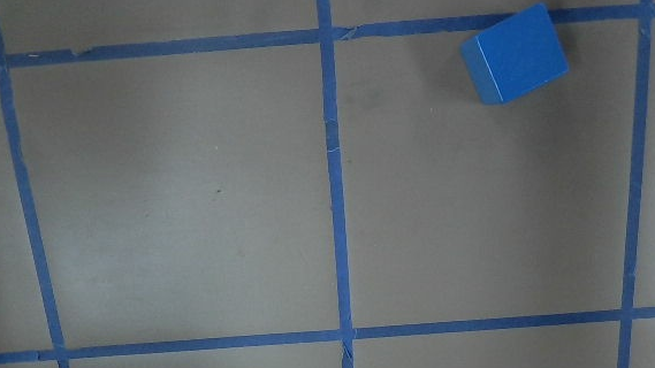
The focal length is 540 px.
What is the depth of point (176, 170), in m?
0.420
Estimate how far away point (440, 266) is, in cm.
44.1
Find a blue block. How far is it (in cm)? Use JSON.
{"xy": [512, 59], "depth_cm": 35.2}
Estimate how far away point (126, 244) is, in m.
0.434
